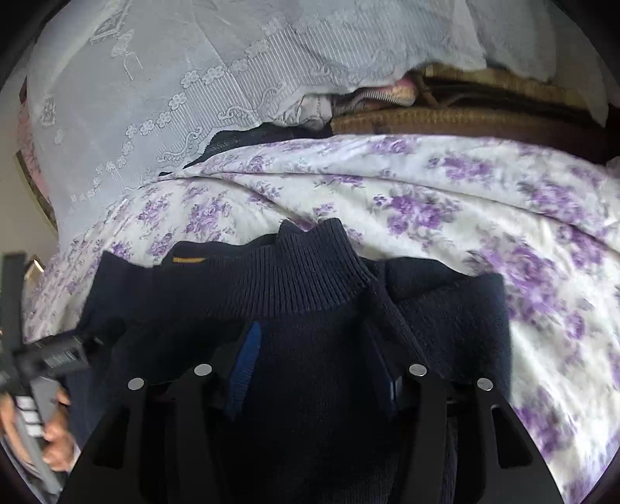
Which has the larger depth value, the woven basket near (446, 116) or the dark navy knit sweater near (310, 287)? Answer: the woven basket
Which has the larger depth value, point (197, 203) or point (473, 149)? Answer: point (197, 203)
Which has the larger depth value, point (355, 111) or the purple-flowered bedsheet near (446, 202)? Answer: point (355, 111)
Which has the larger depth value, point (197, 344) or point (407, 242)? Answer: point (407, 242)
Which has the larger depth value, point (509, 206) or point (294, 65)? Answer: point (294, 65)
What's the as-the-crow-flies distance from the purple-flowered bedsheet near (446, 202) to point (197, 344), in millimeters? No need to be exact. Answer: 193 millimeters
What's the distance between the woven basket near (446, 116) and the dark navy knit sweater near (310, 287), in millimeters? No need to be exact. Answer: 389 millimeters
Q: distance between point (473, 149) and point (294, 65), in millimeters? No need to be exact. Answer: 340 millimeters
